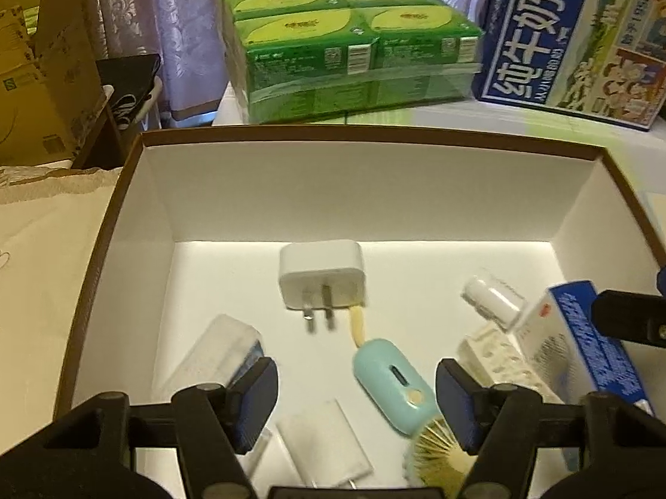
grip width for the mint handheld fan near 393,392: 3.4 centimeters
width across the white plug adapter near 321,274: 5.9 centimeters
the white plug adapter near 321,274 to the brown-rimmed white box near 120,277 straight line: 12.9 centimeters
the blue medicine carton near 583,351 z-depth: 25.2 centimeters
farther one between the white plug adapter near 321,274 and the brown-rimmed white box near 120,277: the white plug adapter
